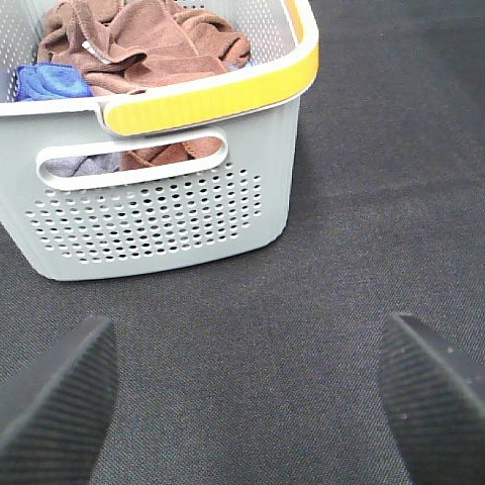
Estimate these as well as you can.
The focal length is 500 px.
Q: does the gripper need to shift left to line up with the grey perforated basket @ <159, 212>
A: yes
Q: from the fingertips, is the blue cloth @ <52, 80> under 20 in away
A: yes
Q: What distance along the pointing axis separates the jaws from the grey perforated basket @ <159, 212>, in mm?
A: approx. 245 mm
